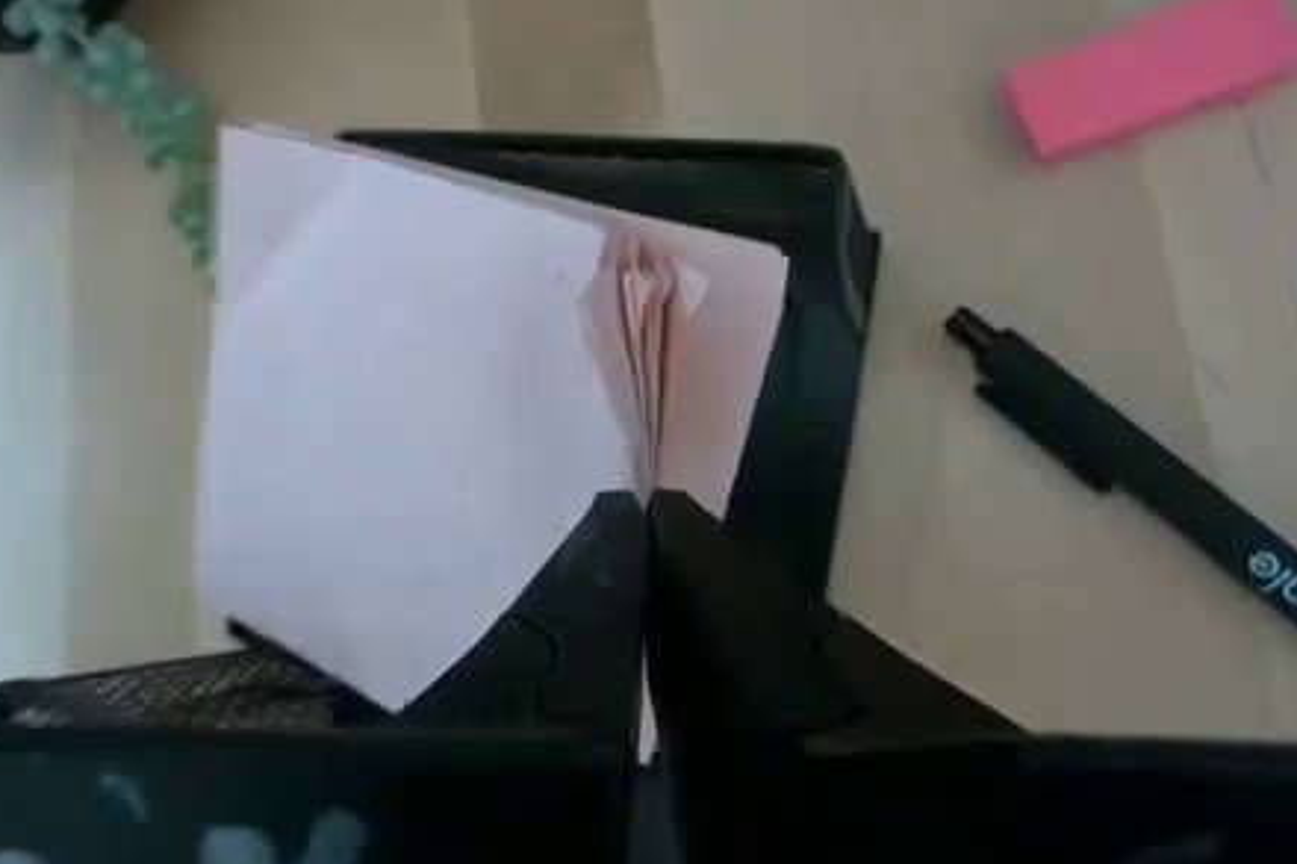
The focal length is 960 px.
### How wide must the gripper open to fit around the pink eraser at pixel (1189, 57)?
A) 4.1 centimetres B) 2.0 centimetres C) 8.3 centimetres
B

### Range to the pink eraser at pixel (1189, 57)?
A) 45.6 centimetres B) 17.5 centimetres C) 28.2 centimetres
B

